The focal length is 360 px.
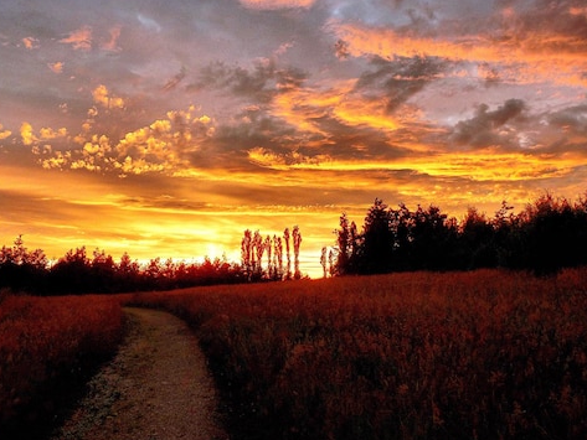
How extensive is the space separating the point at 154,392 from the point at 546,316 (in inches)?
348

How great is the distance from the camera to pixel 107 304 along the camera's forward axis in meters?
20.5

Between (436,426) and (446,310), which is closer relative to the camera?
(436,426)

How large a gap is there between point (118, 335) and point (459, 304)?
1196 centimetres

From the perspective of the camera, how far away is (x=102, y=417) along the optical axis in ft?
22.4

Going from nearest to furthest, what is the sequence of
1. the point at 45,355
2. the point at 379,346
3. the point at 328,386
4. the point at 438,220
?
1. the point at 328,386
2. the point at 379,346
3. the point at 45,355
4. the point at 438,220

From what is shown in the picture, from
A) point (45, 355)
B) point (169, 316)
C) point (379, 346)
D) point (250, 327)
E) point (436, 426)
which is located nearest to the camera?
point (436, 426)

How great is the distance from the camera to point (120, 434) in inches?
242

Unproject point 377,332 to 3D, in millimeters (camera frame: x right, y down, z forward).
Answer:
(2053, 2791, 8938)

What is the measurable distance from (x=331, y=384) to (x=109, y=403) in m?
4.98

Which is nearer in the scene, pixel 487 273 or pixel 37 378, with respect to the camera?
pixel 37 378

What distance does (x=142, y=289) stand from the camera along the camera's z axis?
2544 inches

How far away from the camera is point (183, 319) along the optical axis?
1863 cm

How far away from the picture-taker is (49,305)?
17828 millimetres

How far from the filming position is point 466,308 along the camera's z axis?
1004 cm

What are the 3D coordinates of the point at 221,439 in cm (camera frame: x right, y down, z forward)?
(-123, 373, 594)

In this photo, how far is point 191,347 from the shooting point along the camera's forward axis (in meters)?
12.1

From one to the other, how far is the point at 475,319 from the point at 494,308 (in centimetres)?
137

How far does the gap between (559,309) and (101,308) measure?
60.4 ft

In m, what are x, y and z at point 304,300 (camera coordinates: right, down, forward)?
(0.44, 3.40, 15.04)

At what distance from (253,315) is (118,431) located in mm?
7088

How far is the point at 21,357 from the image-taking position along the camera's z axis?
27.0 feet

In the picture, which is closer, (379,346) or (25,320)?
(379,346)
